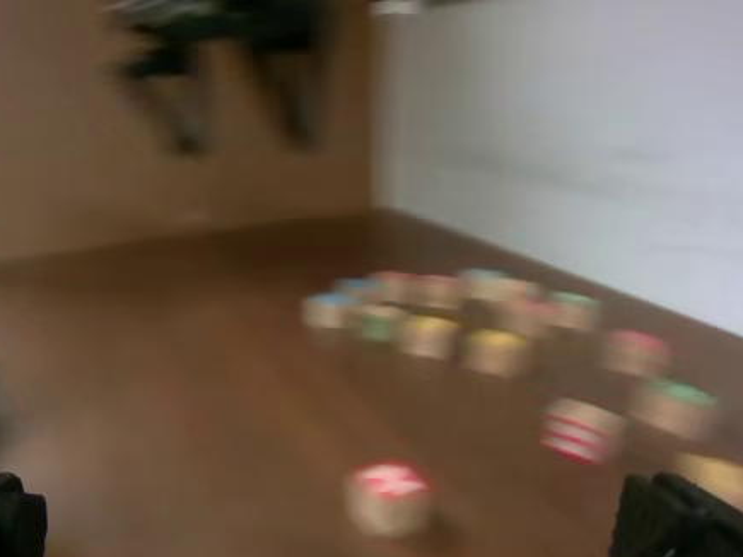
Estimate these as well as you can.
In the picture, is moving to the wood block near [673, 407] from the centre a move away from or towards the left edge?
away from

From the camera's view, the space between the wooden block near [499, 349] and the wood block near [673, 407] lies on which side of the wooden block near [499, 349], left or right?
right

